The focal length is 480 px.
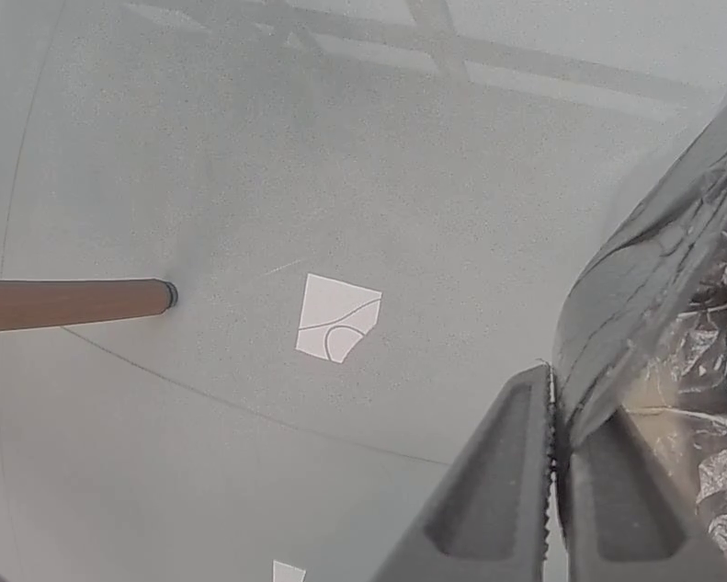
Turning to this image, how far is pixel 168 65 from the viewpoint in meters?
0.385

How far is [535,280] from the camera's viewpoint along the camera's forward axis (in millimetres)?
324

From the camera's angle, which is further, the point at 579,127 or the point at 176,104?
the point at 176,104

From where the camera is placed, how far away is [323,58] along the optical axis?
0.345 meters

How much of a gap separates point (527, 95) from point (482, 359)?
0.634ft

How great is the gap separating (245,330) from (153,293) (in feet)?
0.248

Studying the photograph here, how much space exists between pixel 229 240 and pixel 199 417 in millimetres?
145

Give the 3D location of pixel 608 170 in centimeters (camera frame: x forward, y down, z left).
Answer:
(29.7, -7.9, -17.0)

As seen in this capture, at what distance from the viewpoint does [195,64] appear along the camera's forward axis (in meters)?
0.377

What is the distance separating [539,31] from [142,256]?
367 mm

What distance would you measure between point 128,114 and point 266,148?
0.468ft

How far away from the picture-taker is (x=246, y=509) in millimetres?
408

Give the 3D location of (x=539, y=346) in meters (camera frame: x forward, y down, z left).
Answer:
(0.329, 0.043, -0.120)

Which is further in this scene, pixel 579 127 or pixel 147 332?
pixel 147 332

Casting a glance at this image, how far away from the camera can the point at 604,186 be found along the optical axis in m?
0.300

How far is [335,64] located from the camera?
0.343m

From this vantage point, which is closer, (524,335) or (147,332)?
(524,335)

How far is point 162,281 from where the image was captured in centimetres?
39.6

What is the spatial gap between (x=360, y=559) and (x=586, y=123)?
0.382m

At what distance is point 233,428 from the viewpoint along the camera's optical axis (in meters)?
0.403

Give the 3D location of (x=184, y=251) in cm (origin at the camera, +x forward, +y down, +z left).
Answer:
(39.8, -2.6, 14.4)
